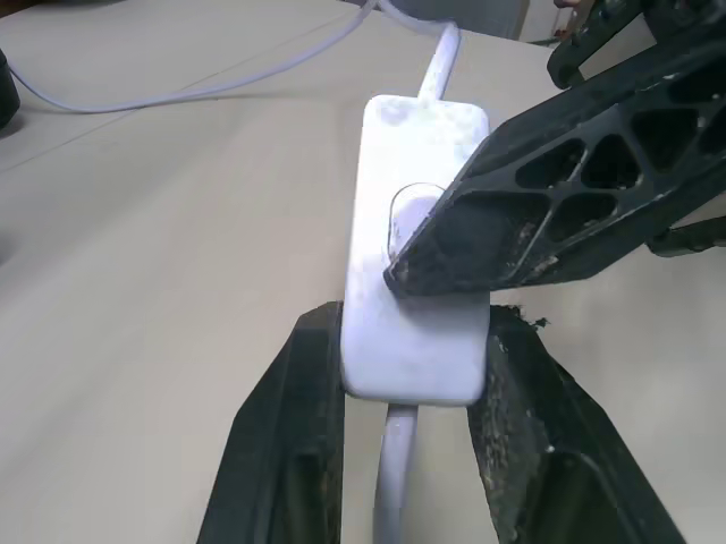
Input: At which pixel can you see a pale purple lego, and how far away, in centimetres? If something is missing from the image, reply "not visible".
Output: not visible
Input: Distance of the point at column 587, row 122 from the lens? (Unit: centimetres) Round it.
Output: 6 cm
